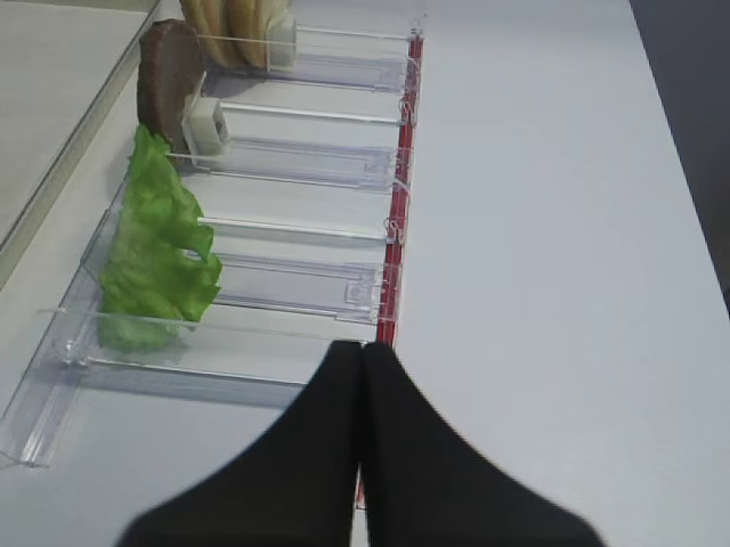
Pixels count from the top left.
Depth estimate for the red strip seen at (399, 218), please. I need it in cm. 37.4 cm
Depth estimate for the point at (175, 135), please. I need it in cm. 35.0 cm
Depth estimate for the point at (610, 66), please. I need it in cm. 48.3 cm
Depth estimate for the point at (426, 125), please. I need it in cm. 43.1 cm
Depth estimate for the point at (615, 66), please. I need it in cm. 48.4 cm
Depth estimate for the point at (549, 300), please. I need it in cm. 34.0 cm
